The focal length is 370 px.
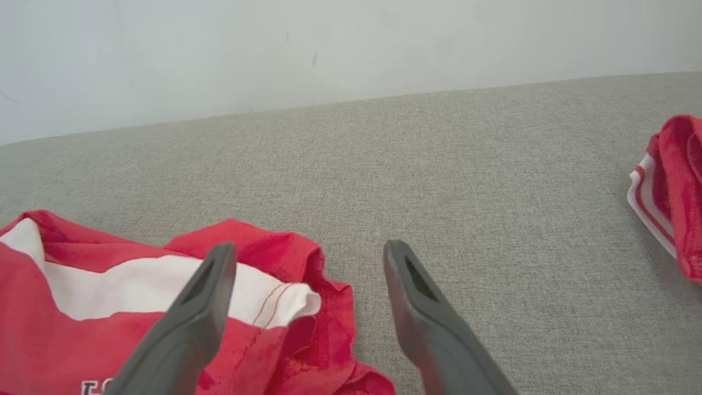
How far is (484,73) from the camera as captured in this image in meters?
0.540

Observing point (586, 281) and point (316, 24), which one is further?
point (316, 24)

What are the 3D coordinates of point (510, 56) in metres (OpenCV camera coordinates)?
(0.209, -0.184, 0.525)

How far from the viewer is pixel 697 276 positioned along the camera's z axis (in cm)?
16.7

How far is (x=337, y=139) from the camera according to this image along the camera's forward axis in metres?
0.334

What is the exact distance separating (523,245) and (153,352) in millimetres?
201

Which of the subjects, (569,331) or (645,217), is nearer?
(569,331)

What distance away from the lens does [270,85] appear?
58.0 cm

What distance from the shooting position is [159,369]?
0.207 ft

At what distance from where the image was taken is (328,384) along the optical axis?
11.9 centimetres

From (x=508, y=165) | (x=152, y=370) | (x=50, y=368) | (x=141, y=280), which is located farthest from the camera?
(x=508, y=165)

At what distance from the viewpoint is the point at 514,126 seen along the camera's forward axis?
315 millimetres

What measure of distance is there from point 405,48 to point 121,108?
0.477 m

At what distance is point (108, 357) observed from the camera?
0.136 meters

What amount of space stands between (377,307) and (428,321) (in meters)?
0.118

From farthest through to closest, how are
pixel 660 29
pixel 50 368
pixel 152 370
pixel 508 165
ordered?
pixel 660 29 → pixel 508 165 → pixel 50 368 → pixel 152 370

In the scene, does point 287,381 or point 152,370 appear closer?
point 152,370

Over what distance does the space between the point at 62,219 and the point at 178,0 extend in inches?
15.59

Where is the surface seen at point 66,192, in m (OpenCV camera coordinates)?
(-0.267, -0.006, 0.328)

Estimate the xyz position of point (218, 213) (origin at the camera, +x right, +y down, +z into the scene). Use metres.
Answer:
(-0.097, 0.012, 0.267)

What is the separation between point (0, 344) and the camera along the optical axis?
144mm

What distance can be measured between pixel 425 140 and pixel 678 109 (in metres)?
0.206

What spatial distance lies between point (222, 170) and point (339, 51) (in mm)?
302
